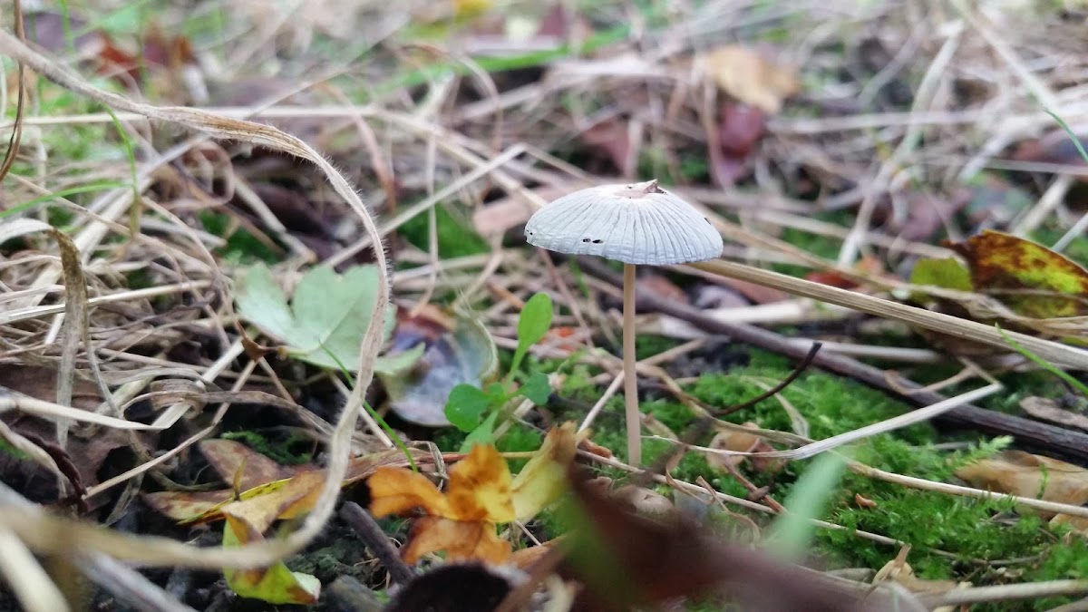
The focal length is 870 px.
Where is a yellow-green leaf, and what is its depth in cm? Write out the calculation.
Pixel: (267, 578)
Edges: (223, 546), (315, 602)
Size in pixels = √((315 − 223)² + (602 − 546)²) = 108 px
Physical size ≈ 1.3 cm
Distance from the camera = focal length × physical size ÷ size in pixels = 870 × 1.3 ÷ 108 = 10.5 cm
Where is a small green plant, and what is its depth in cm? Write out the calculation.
Pixel: (499, 394)
Edges: (461, 449), (550, 298)
Size in pixels = √((550 − 461)² + (449 − 298)²) = 175 px
Physical size ≈ 2.8 cm
Distance from the camera = focal length × physical size ÷ size in pixels = 870 × 2.8 ÷ 175 = 13.9 cm
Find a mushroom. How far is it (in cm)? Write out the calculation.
Pixel: (627, 243)
Edges: (616, 186), (641, 461)
Size in pixels = √((641 − 616)² + (461 − 186)²) = 276 px
Physical size ≈ 3.9 cm
Distance from the camera = focal length × physical size ÷ size in pixels = 870 × 3.9 ÷ 276 = 12.3 cm
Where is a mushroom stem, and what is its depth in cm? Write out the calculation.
Pixel: (630, 373)
Edges: (626, 264), (635, 466)
Size in pixels = √((635 − 626)² + (466 − 264)²) = 202 px
Physical size ≈ 3.2 cm
Distance from the camera = focal length × physical size ÷ size in pixels = 870 × 3.2 ÷ 202 = 13.8 cm
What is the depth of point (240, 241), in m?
0.196
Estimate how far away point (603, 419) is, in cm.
15.6
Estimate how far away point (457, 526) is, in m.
0.114
